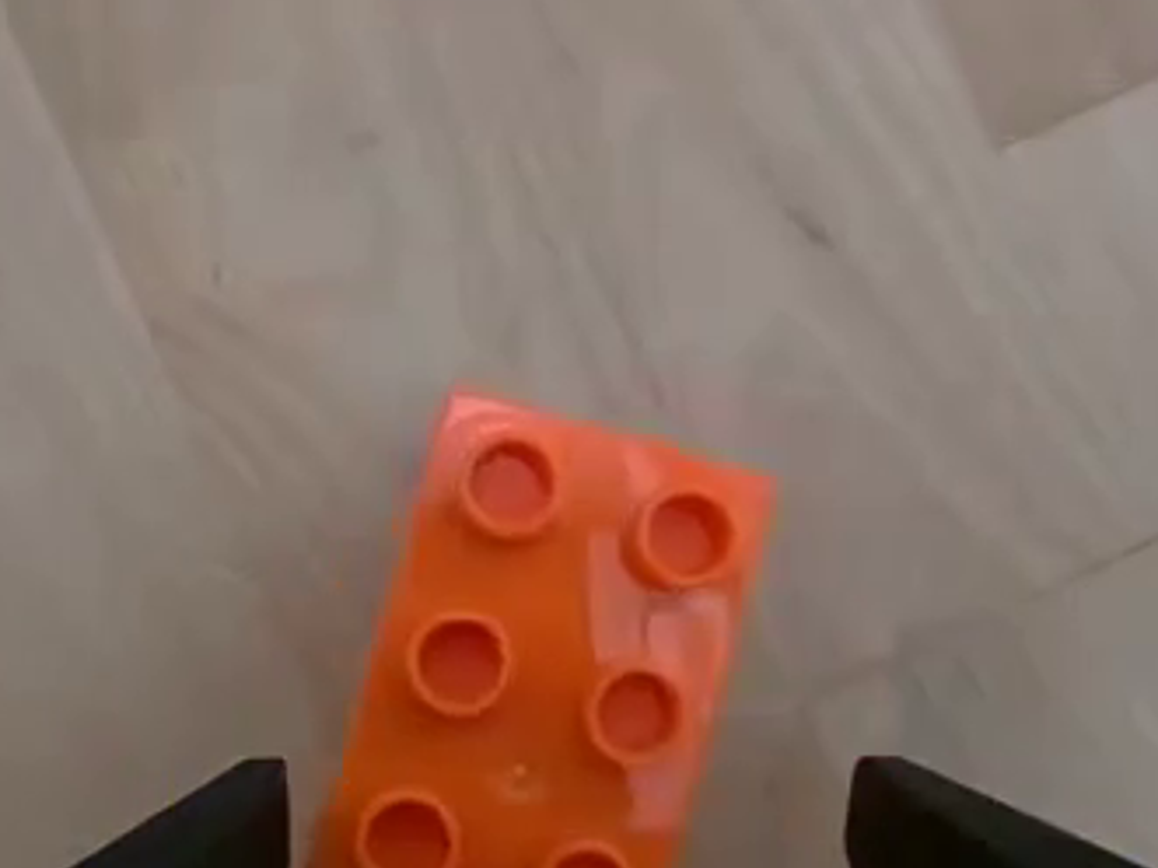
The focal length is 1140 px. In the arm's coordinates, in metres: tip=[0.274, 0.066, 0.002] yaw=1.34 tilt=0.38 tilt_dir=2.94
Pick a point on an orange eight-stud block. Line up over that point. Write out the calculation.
Orange eight-stud block: at (547, 813)
Spot straight below the gripper: (567, 803)
Gap right in the image ~ -0.003 m
Gap up in the image ~ 0.001 m
Image right, in the arm's axes = (cos(yaw), sin(yaw)) = (cos(1.34), sin(1.34)) = (0.229, 0.973)
Image up, in the arm's axes = (-sin(yaw), cos(yaw)) = (-0.973, 0.229)
Move = gap right * image right + gap up * image up = -0.003 * (0.229, 0.973) + 0.001 * (-0.973, 0.229) = (-0.002, -0.003) m
Target = tip + move = (0.274, 0.066) + (-0.002, -0.003) = (0.272, 0.063) m
Length of the move = sqrt((-0.002)**2 + (-0.003)**2) = 0.004 m
Lined up to begin with (within 0.02 m)? 0.004 < 0.02, so yes
